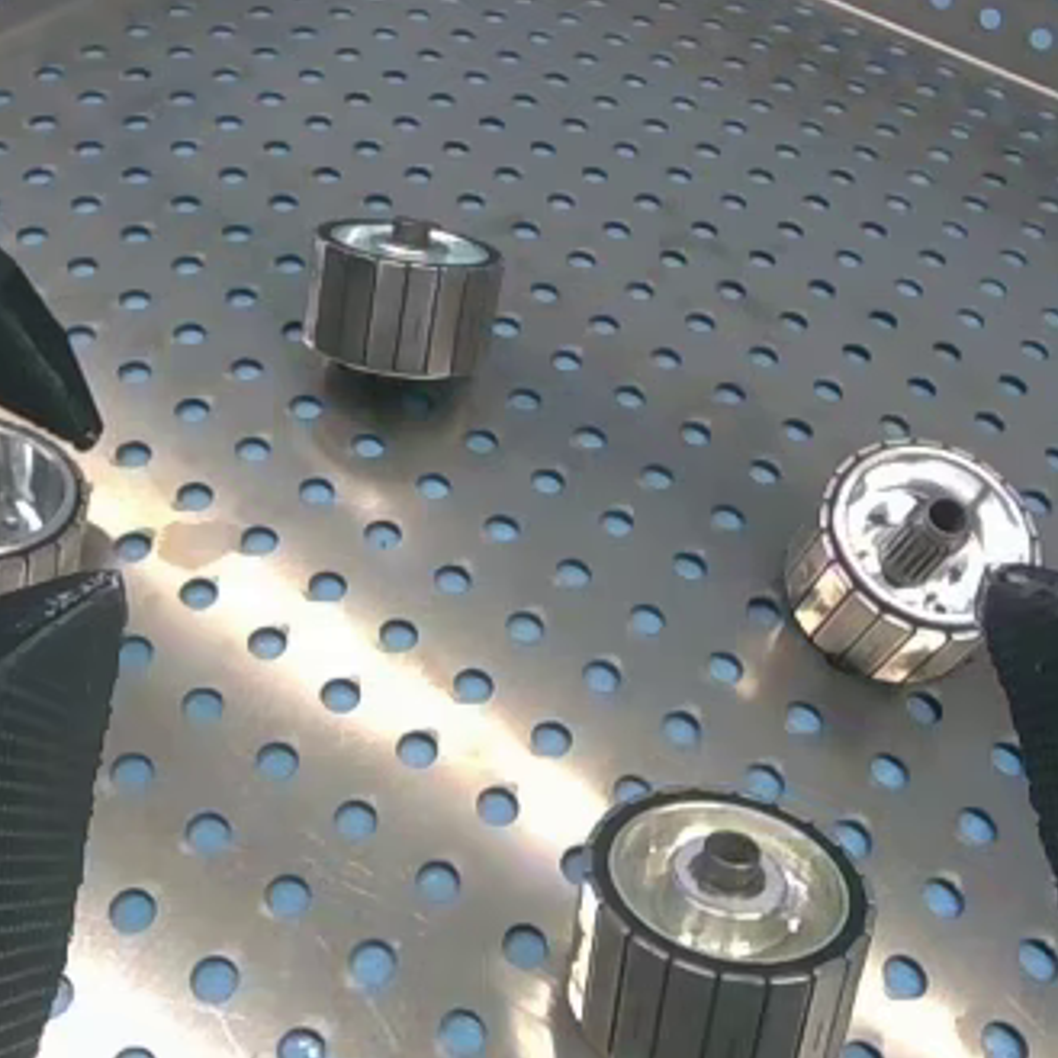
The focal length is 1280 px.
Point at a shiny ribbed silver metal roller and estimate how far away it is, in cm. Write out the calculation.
Pixel: (725, 914)
Opposite edges: (579, 916), (858, 980)
Size in the image = sqrt((858 - 579)**2 + (980 - 916)**2) = 286 px
True size ~ 3.6 cm
Distance from the camera = focal length * true size / size in the image = 1280 * 3.6 / 286 = 16.1 cm
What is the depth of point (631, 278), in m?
0.302
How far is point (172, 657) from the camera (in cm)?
21.5
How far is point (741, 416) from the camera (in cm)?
27.3
